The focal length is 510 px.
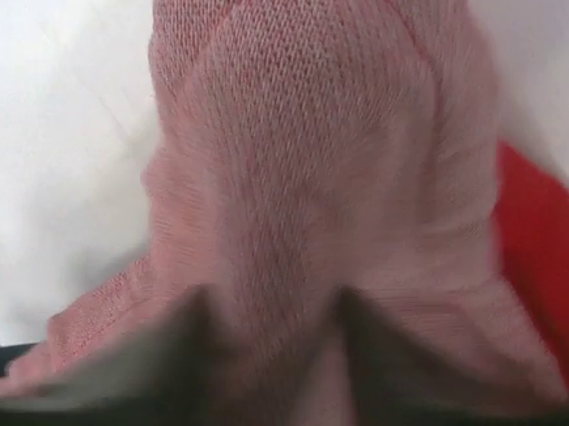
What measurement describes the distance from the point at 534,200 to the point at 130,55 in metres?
0.227

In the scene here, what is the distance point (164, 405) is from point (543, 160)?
0.547 ft

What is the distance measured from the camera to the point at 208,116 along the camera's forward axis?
0.114 meters

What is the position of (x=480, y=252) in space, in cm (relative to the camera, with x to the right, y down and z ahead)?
(7.0, 1.4, 18.2)

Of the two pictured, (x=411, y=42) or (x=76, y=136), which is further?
(x=76, y=136)

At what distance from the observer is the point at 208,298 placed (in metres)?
0.125

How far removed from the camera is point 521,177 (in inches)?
7.38

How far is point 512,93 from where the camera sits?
18.5 cm

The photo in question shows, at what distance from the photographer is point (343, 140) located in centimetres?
11.9

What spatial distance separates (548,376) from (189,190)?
0.163 metres

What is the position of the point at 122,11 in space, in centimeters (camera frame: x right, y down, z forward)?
(-9.0, -11.2, 28.5)

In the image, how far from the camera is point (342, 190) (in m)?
0.124

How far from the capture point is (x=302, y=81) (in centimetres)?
11.2

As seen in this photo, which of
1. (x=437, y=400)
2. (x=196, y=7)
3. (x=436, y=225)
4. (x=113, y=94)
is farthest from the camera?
(x=113, y=94)

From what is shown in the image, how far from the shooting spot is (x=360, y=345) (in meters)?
0.099

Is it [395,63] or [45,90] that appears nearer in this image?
[395,63]

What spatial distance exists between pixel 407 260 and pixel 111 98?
234 mm

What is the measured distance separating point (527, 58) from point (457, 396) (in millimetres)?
148

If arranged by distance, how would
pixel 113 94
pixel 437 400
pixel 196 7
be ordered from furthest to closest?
pixel 113 94 > pixel 196 7 > pixel 437 400

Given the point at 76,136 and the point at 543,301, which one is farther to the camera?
the point at 76,136

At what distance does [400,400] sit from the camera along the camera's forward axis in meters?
0.069

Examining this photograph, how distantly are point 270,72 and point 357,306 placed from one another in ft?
0.187

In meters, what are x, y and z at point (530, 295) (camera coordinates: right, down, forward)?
(0.096, 0.032, 0.198)
